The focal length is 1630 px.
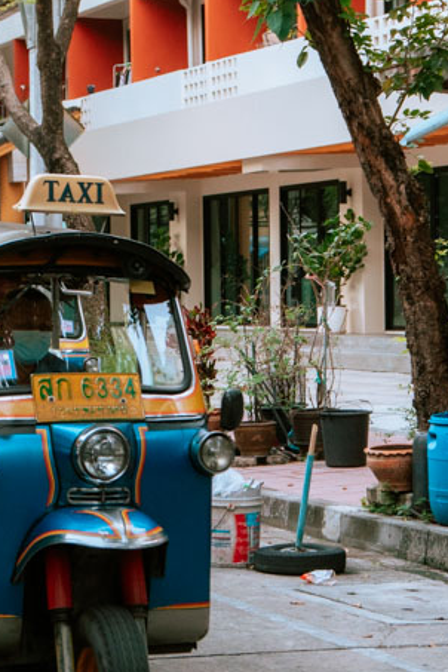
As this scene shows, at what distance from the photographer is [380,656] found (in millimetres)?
8043

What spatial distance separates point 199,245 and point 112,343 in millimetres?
26534

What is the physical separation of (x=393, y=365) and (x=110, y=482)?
59.2 feet

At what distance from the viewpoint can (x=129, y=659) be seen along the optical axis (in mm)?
5638

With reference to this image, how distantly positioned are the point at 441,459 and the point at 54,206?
204 inches

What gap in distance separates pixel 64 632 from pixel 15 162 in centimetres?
2813

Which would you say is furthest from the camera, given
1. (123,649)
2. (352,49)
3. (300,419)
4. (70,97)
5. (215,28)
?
(70,97)

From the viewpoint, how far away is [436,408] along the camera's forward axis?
12.0 m

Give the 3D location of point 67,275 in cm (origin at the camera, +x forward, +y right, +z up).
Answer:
(662, -64, 25)

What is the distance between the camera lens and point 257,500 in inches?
426

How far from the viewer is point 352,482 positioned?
13.5m

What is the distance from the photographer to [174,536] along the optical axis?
6.29 metres

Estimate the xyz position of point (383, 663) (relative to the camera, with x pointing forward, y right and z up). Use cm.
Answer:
(788, 76, -157)

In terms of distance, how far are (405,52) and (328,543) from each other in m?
4.02

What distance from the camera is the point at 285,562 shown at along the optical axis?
10.4 metres

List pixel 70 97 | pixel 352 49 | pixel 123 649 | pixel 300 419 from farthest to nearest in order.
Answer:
pixel 70 97 > pixel 300 419 > pixel 352 49 > pixel 123 649

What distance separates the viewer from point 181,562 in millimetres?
6306

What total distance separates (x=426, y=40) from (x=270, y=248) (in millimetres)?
17101

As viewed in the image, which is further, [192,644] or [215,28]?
[215,28]

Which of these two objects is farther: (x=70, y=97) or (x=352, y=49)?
(x=70, y=97)

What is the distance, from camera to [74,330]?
663cm

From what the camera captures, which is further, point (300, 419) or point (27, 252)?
point (300, 419)

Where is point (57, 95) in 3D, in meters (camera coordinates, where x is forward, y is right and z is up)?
(20.01, -2.07, 2.98)
